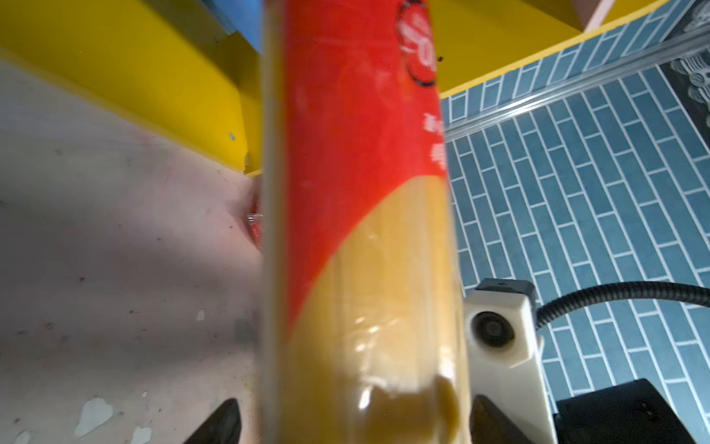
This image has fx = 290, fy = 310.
Of the red spaghetti pack at (354,139) and the spot at (18,87), which one is farther from the camera? Reply in plain English. The spot at (18,87) is the farther one.
Give the depth of the spot at (220,115) relative to the camera. Use cm. Round it. Reply in plain English. I'd say 36 cm.
What is the distance between the spot at (45,329) and the red spaghetti pack at (354,139), measured point to point? Use cm. Round it. Reply in plain English. 21 cm
Can you see whether the spot at (517,363) or the spot at (446,382) is farther from the camera? Reply in plain English. The spot at (517,363) is further away.
From this vantage point, how far off is the spot at (438,427)? Use cm. Round it. Reply in plain English. Its depth is about 8 cm.
